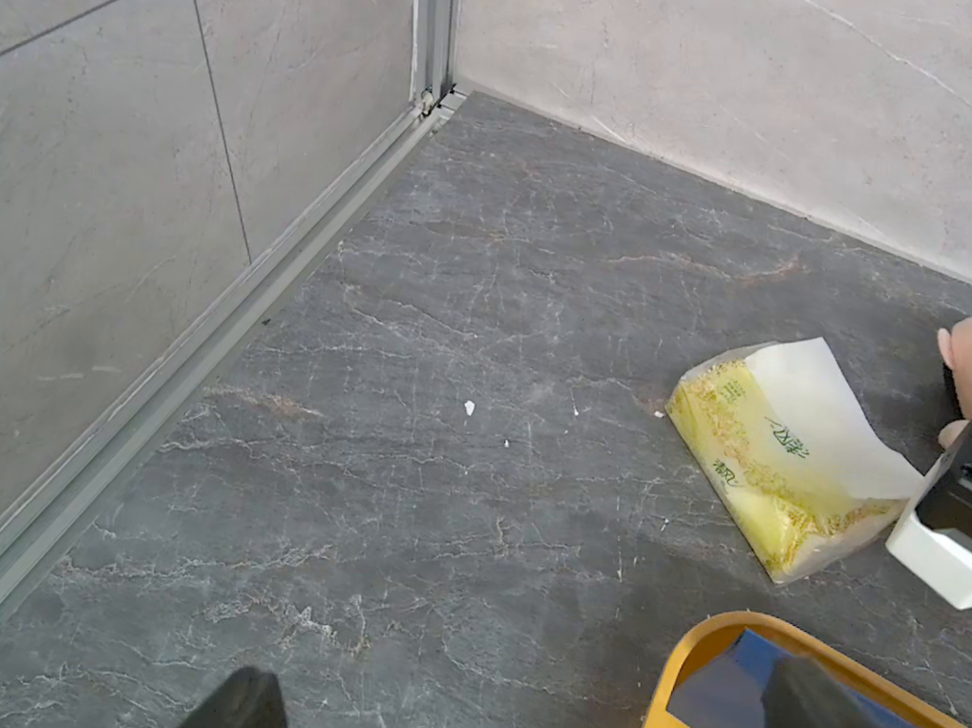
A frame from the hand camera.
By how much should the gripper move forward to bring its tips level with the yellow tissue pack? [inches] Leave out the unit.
9.0
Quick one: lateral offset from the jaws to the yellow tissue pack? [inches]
right by 6.5
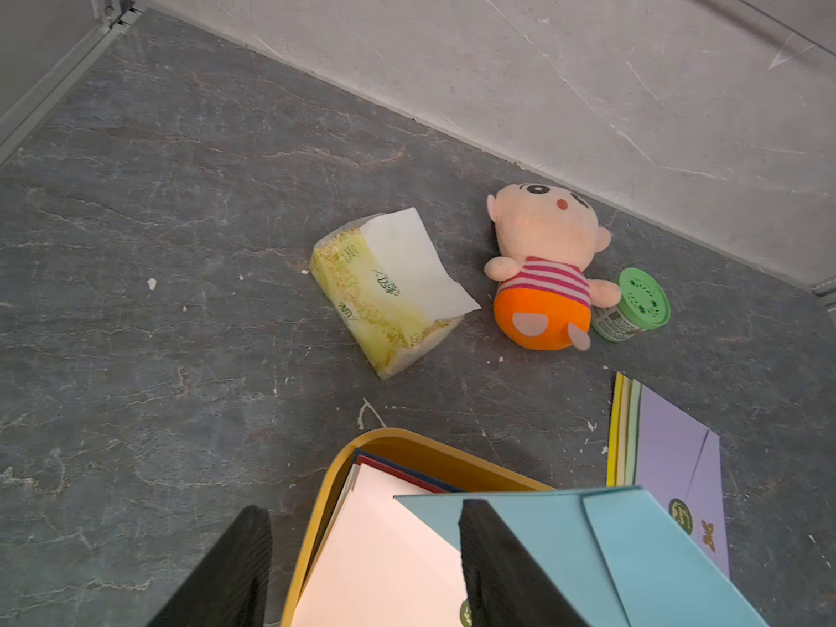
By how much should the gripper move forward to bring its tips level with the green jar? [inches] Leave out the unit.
11.5
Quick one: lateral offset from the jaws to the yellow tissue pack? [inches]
right by 1.2
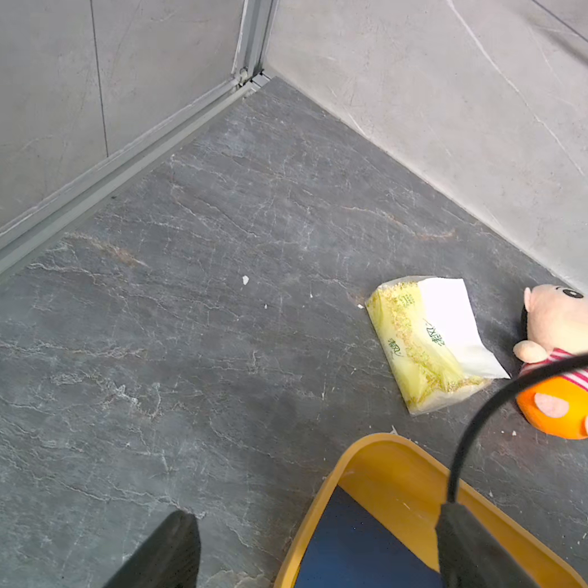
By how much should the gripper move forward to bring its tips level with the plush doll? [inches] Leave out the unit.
12.2
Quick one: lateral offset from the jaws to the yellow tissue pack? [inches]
right by 4.6
